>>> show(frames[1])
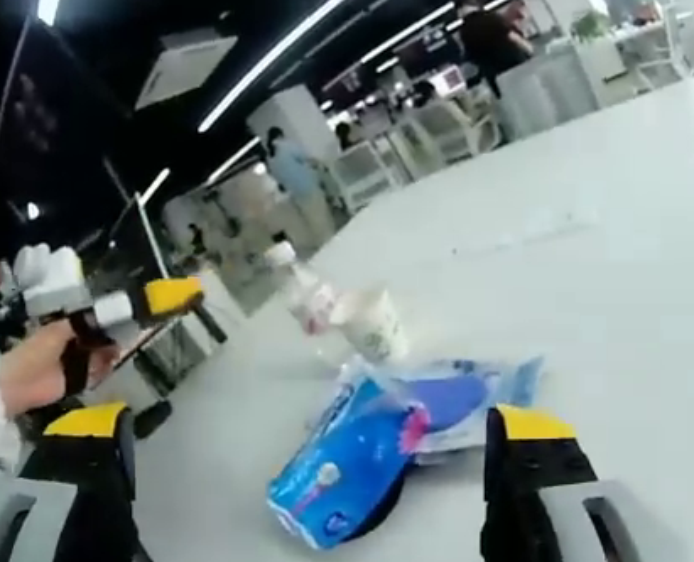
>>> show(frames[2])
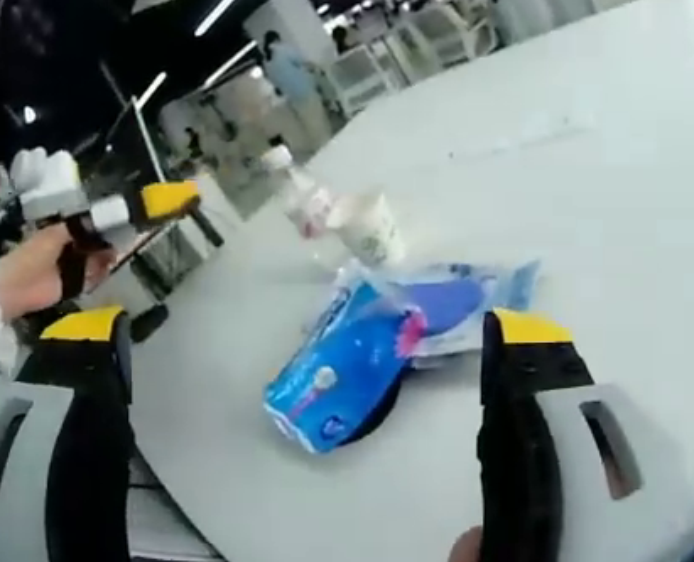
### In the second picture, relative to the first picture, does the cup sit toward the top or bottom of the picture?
top

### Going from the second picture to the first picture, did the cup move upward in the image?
no

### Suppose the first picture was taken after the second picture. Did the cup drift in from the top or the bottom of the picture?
the top

